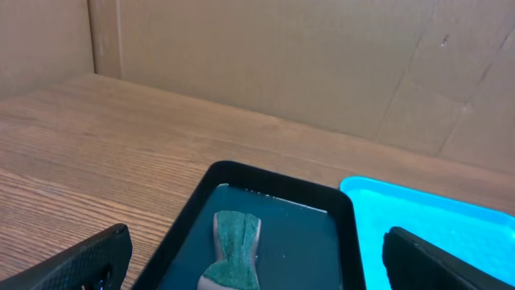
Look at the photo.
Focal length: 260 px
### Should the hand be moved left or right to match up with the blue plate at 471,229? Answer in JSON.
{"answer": "right"}

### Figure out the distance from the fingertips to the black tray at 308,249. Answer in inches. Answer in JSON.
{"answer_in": 8.9}

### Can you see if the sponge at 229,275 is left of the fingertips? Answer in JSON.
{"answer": true}

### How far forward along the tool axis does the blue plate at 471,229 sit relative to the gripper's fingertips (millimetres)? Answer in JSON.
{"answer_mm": 218}

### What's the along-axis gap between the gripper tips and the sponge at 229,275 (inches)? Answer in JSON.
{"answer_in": 3.3}

